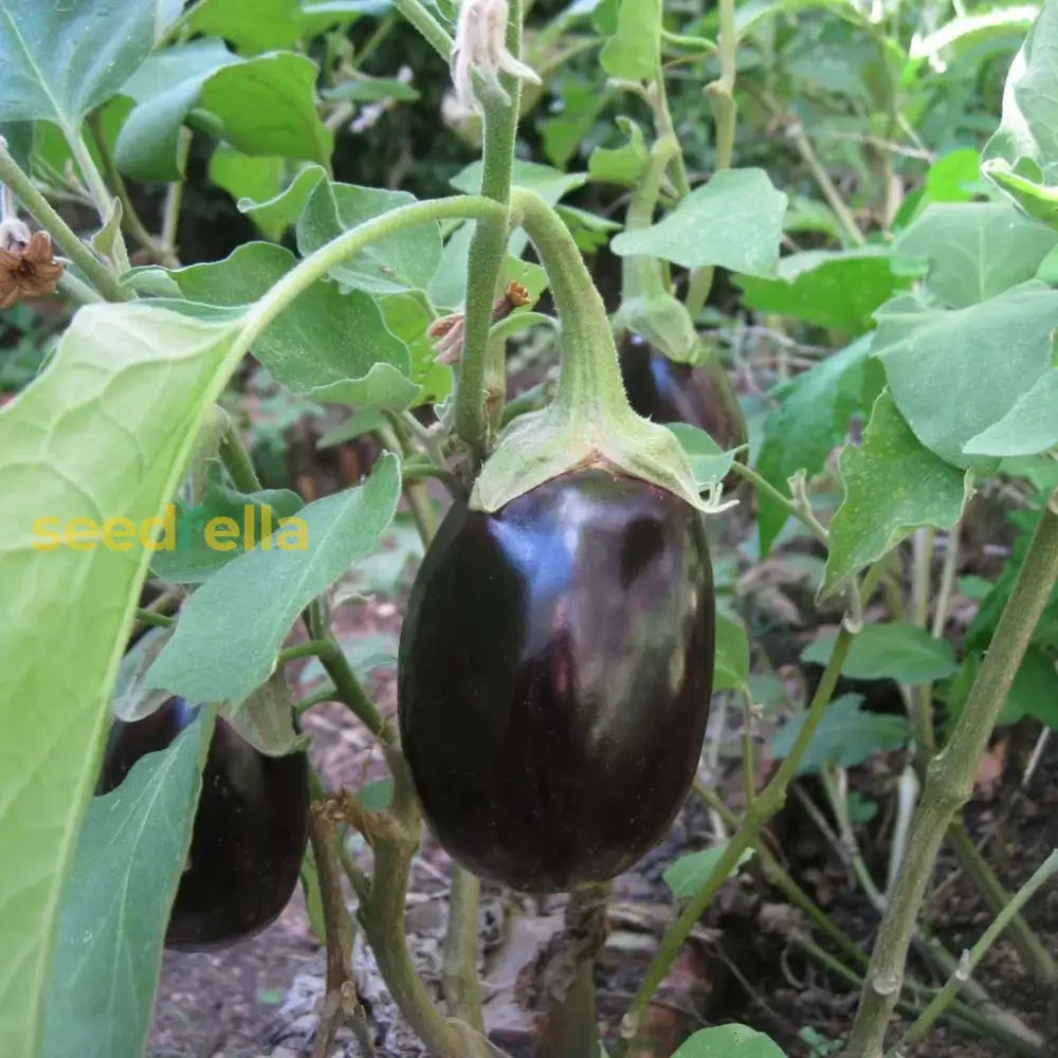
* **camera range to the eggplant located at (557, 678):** 49.4 centimetres
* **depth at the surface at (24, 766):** 38.8 centimetres
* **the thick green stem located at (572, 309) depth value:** 51.1 centimetres
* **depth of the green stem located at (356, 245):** 43.4 centimetres
